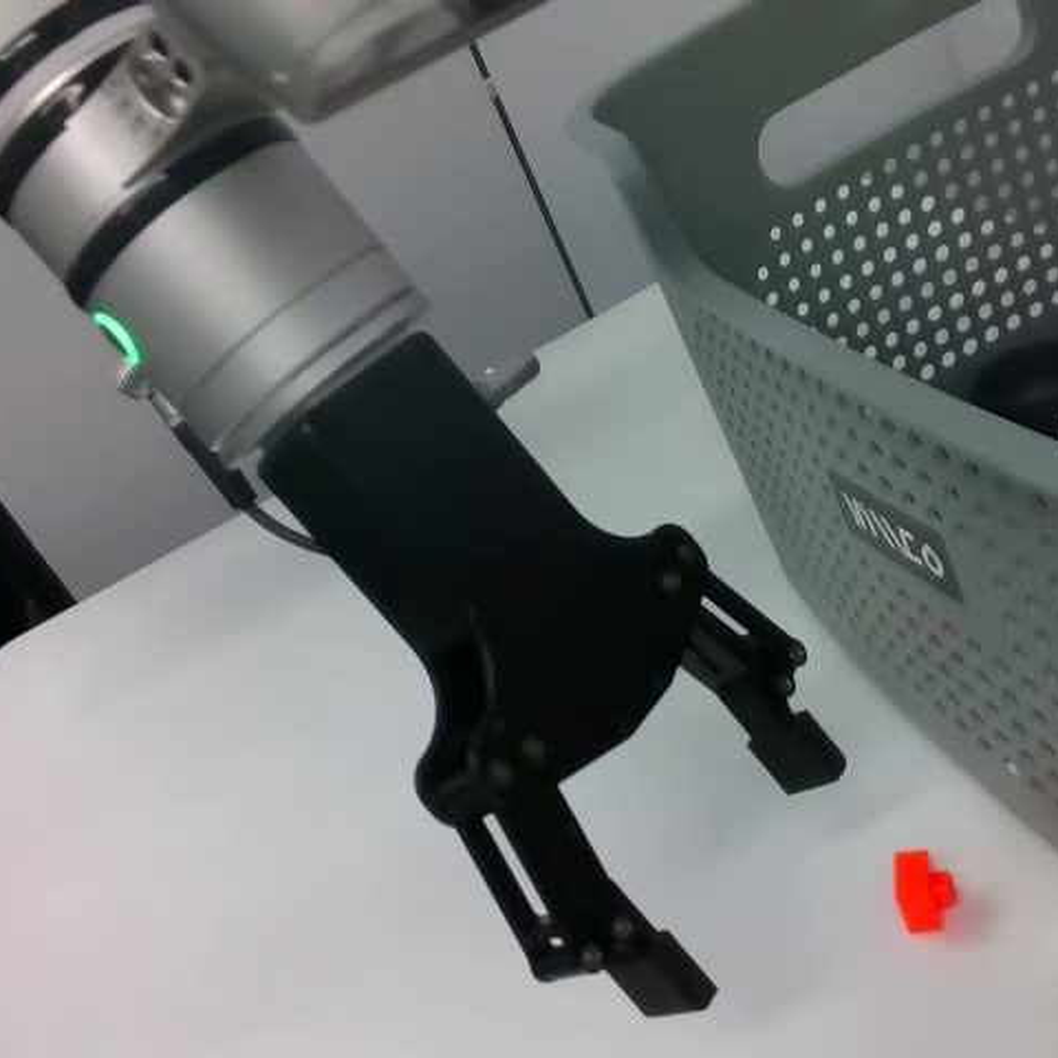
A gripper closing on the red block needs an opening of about 1.6cm.
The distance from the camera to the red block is 36.1cm.
